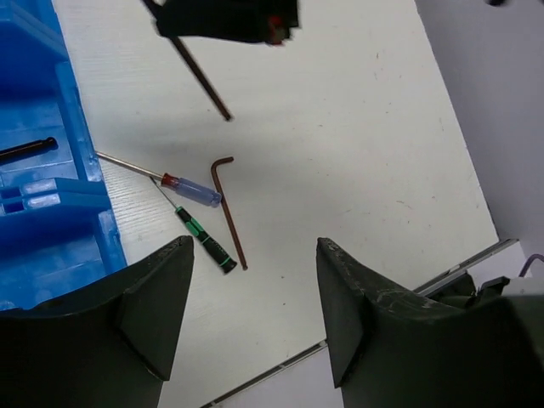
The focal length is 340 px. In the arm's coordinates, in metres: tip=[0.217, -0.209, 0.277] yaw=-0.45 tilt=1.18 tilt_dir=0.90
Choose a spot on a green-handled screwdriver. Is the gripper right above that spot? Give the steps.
Green-handled screwdriver: pixel (227, 263)
Spot straight below the gripper: (154, 271)
Gap right in the image ≈ 0.082 m
Gap up in the image ≈ 0.011 m
Image right, in the arm's axes = (cos(yaw), sin(yaw)) = (cos(-0.45), sin(-0.45)) = (0.900, -0.435)
Image up, in the arm's axes = (-sin(yaw), cos(yaw)) = (0.435, 0.900)
Move = gap right × image right + gap up × image up = 0.082 × (0.900, -0.435) + 0.011 × (0.435, 0.900) = (0.079, -0.026) m
New position = tip + move = (0.217, -0.209) + (0.079, -0.026) = (0.296, -0.235) m
Length of the move = √(0.079² + (-0.026)²) = 0.083 m
Lined up (within 0.02 m)? 0.083 ≥ 0.02, so no
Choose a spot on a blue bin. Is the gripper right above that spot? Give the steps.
Blue bin: pixel (59, 233)
Spot straight below the gripper: (154, 271)
Gap right in the image ≈ -0.098 m
Gap up in the image ≈ 0.036 m
Image right, in the arm's axes = (cos(yaw), sin(yaw)) = (cos(-0.45), sin(-0.45)) = (0.900, -0.435)
Image up, in the arm's axes = (-sin(yaw), cos(yaw)) = (0.435, 0.900)
Move = gap right × image right + gap up × image up = -0.098 × (0.900, -0.435) + 0.036 × (0.435, 0.900) = (-0.073, 0.075) m
New position = tip + move = (0.217, -0.209) + (-0.073, 0.075) = (0.144, -0.134) m
Length of the move = √((-0.073)² + 0.075²) = 0.105 m
Lined up (within 0.02 m)? 0.105 ≥ 0.02, so no
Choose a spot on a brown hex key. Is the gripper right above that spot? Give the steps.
Brown hex key: pixel (225, 161)
Spot straight below the gripper: (154, 271)
Gap right in the image ≈ 0.078 m
Gap up in the image ≈ 0.144 m
Image right, in the arm's axes = (cos(yaw), sin(yaw)) = (cos(-0.45), sin(-0.45)) = (0.900, -0.435)
Image up, in the arm's axes = (-sin(yaw), cos(yaw)) = (0.435, 0.900)
Move = gap right × image right + gap up × image up = 0.078 × (0.900, -0.435) + 0.144 × (0.435, 0.900) = (0.133, 0.096) m
New position = tip + move = (0.217, -0.209) + (0.133, 0.096) = (0.350, -0.113) m
Length of the move = √(0.133² + 0.096²) = 0.164 m
Lined up (within 0.02 m)? 0.164 ≥ 0.02, so no
